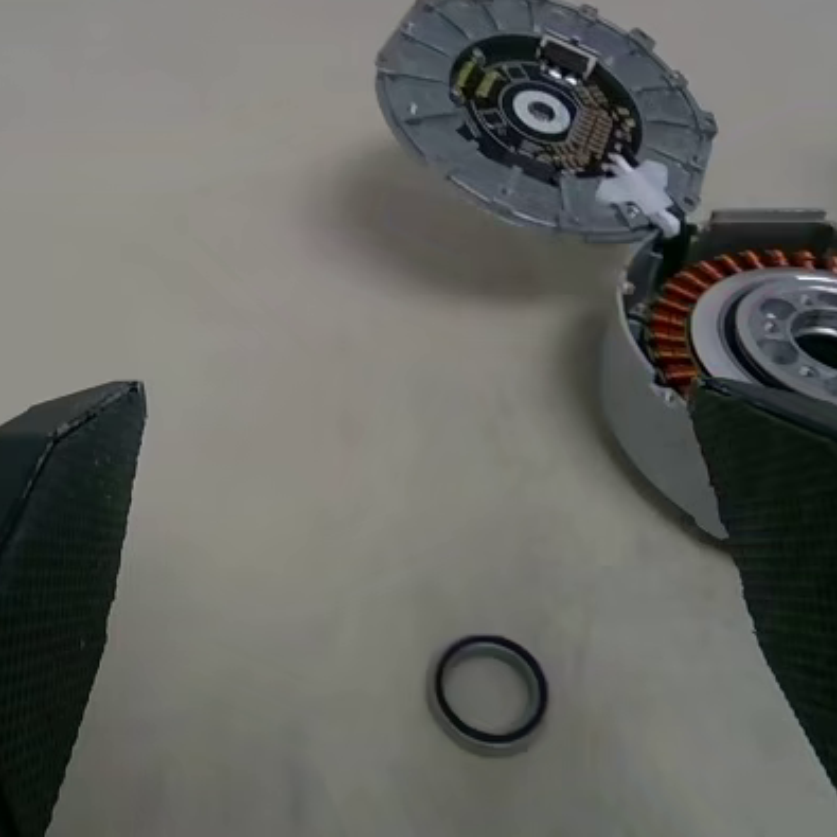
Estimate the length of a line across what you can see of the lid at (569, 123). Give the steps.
Real size: about 8.4 cm
Edges: (391, 38), (701, 186)
Size in the image = sqrt((701 - 391)^2 + (186 - 38)^2) = 344 px
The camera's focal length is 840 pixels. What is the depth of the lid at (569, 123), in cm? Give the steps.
Depth = focal length * real size / size in the image = 840 * 8.4 / 344 = 20.5 cm
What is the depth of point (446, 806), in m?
0.125
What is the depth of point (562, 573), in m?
0.155
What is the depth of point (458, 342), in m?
0.204
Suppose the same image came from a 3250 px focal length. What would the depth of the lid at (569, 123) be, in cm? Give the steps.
Depth = focal length * real size / size in the image = 3250 * 8.4 / 344 = 79.4 cm
